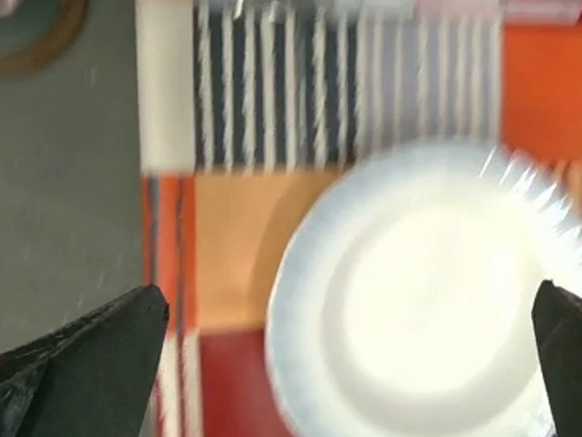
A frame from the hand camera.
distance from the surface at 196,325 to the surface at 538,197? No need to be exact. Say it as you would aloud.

eight inches

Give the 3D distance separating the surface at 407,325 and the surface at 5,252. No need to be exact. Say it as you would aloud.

nine inches

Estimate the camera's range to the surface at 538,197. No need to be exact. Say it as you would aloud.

fourteen inches

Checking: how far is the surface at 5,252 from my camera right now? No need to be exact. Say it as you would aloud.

fourteen inches

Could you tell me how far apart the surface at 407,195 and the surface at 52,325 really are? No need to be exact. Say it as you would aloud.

eight inches

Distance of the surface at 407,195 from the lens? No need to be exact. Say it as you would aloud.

fourteen inches

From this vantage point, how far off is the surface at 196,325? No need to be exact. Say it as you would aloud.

fourteen inches

